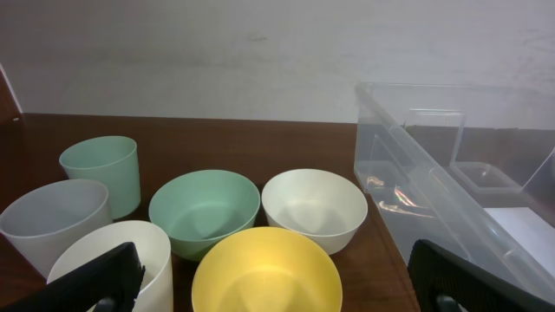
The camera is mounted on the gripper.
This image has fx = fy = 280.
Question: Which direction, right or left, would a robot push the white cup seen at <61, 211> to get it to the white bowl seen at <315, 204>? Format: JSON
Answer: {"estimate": "right"}

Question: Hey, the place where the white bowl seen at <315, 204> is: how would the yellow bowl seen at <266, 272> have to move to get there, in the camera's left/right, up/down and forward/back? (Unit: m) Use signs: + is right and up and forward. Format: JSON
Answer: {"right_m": 0.06, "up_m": 0.05, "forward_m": 0.09}

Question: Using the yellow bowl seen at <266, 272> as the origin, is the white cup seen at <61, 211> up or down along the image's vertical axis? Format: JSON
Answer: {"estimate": "up"}

